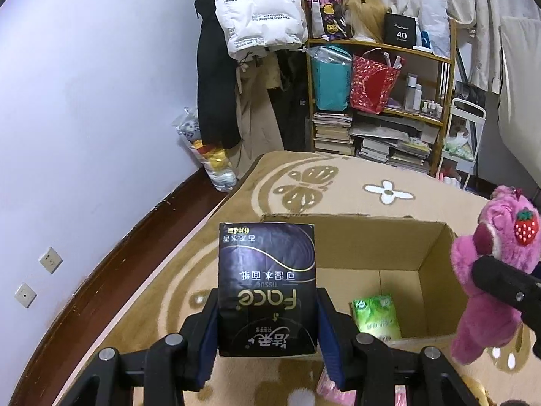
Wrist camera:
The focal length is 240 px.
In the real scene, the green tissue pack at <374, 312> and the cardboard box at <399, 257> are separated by nine centimetres, point to point.
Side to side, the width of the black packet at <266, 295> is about four centimetres.
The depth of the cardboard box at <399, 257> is thirty centimetres.
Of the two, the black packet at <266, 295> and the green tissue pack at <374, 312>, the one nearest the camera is the black packet.
